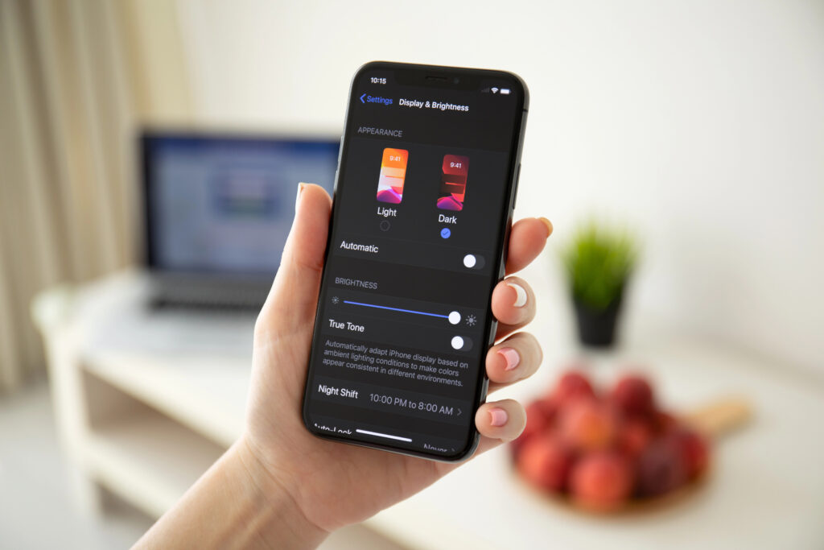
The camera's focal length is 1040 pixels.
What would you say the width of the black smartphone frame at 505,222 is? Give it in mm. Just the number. 64
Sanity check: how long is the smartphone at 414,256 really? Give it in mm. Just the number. 141
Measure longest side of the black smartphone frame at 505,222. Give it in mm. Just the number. 142
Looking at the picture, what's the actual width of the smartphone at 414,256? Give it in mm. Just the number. 65
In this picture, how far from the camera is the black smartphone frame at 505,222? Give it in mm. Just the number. 376
